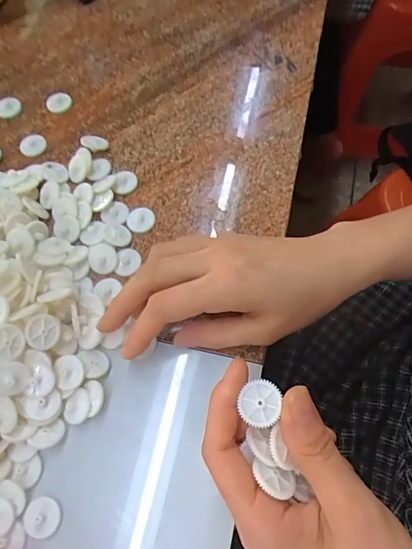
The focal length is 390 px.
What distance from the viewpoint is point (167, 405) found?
0.257 m

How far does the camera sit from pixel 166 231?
1.004 feet

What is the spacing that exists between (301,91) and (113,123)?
17.2 cm

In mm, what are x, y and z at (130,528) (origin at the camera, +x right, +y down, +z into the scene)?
(-44, 148, 229)

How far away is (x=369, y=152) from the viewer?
107.5 centimetres

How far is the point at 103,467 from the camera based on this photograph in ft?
0.797

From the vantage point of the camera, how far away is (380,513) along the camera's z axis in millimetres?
167

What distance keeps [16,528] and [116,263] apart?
173 millimetres

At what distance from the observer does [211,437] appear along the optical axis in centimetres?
18.5

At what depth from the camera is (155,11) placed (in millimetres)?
410

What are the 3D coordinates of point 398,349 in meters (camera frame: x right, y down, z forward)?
(0.167, 0.065, 0.340)

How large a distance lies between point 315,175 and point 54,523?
1098 millimetres

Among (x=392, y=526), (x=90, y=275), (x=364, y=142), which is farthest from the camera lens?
(x=364, y=142)

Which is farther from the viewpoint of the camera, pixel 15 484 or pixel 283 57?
pixel 283 57

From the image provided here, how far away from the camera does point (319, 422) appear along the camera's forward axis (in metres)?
0.183

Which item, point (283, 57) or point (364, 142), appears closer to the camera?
point (283, 57)

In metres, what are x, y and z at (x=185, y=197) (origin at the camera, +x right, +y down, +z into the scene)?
(-0.017, -0.062, 0.317)

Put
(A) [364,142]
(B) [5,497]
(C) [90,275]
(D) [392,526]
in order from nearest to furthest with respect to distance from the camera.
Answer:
1. (D) [392,526]
2. (B) [5,497]
3. (C) [90,275]
4. (A) [364,142]

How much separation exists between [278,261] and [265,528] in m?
0.134

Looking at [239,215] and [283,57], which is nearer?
[239,215]

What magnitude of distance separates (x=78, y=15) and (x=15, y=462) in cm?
42.6

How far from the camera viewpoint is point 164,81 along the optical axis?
0.370 m

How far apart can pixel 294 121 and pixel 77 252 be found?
8.45 inches
